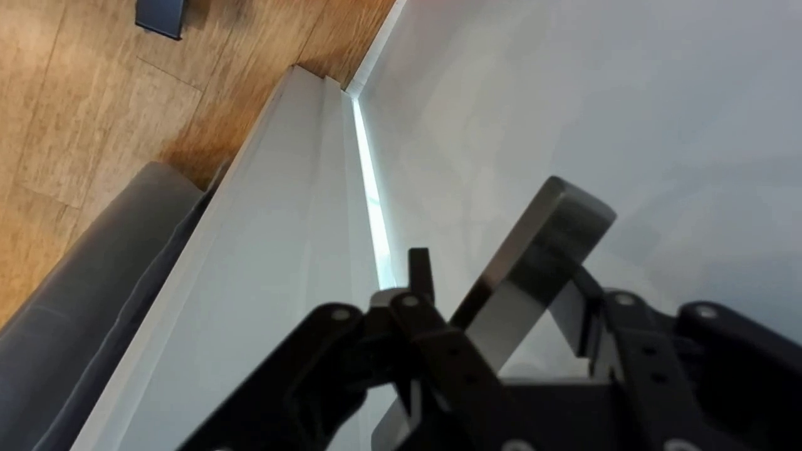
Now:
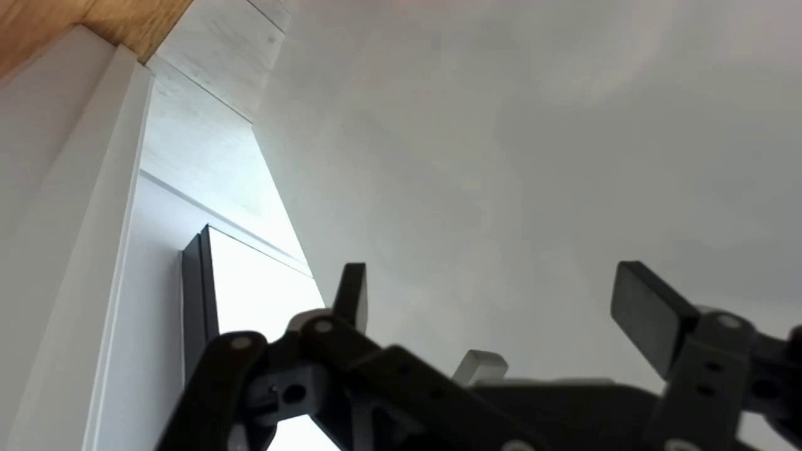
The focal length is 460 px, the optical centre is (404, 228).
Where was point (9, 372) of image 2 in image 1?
hidden
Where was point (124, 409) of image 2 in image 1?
hidden
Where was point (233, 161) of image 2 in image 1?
hidden
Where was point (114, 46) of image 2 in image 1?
[322, 79]
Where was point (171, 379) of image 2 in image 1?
hidden
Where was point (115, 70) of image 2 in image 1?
[329, 98]
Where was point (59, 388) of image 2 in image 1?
hidden
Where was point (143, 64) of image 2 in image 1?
[344, 90]
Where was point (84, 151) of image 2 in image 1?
[331, 170]
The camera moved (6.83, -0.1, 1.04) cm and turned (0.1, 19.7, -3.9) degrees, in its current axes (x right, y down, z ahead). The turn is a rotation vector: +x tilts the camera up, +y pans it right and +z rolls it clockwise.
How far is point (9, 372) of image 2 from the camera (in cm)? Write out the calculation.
In image 1: hidden, so can't triangulate
Estimated depth ≈ 23.1 cm
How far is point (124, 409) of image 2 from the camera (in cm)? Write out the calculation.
In image 1: hidden, so can't triangulate
Estimated depth ≈ 50.5 cm
